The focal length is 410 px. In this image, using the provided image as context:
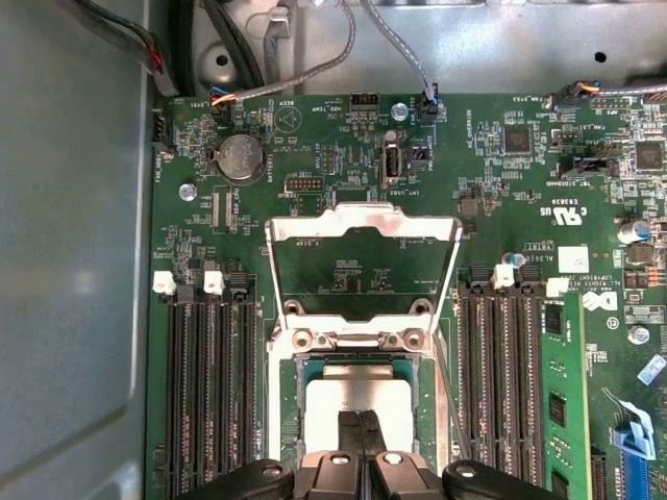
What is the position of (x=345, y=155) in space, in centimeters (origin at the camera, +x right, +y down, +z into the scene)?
(0.5, -4.4, 18.3)

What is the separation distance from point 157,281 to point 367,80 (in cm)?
13.4

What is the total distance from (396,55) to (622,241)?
13.5 cm

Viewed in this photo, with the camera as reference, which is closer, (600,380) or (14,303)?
(14,303)

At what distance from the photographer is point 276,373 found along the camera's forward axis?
17.5 cm

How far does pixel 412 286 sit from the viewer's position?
178 millimetres

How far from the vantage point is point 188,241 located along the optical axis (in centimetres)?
18.2

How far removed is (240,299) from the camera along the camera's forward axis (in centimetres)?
16.9

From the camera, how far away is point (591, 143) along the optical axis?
0.182 metres

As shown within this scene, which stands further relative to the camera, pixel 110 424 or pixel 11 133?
pixel 110 424

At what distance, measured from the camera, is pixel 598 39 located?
7.86 inches

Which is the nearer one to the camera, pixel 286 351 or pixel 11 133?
pixel 11 133

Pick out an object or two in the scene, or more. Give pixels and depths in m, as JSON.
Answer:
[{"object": "shiny cpu cover", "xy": [364, 217], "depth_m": 0.124}]

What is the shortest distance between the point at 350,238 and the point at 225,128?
0.247 ft

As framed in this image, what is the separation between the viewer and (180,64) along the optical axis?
199 mm

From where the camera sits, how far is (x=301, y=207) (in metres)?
0.182

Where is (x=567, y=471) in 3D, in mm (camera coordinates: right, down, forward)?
(86, 80, 151)

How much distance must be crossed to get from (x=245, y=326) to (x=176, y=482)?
0.072m
